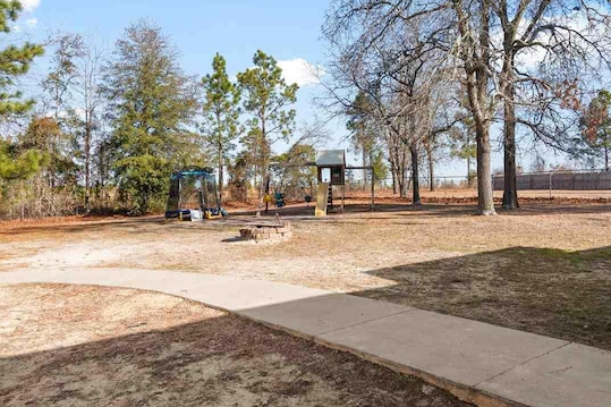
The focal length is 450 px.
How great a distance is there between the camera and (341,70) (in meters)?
20.1

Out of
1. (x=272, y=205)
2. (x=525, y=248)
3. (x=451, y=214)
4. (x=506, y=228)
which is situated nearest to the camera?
(x=525, y=248)

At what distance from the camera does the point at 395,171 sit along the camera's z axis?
125 feet

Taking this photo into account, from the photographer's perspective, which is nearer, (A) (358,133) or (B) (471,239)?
(B) (471,239)

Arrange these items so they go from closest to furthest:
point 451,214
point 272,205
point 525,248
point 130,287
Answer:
point 130,287 → point 525,248 → point 451,214 → point 272,205

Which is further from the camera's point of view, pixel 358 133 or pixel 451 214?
pixel 358 133

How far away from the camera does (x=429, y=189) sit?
4067 centimetres

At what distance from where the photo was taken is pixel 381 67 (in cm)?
1540

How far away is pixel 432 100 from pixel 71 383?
1173 centimetres

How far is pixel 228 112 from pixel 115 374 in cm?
3123

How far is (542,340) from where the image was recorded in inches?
142

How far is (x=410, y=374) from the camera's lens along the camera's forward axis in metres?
3.17

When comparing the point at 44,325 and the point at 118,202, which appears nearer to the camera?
the point at 44,325

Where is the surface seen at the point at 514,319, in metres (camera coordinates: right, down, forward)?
(2.05, 1.13, 4.37)

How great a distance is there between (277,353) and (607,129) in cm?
5186

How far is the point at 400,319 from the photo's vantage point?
4.43m

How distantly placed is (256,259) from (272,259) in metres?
0.32

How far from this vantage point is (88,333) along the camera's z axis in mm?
4816

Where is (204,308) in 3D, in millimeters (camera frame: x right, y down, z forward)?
(-1171, 1226, 5376)

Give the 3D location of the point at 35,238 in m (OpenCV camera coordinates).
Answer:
(-8.48, 1.10, 14.75)

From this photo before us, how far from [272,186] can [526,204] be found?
18688 mm

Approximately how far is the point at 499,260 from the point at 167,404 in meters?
6.42

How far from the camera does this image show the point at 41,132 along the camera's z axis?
23128 mm
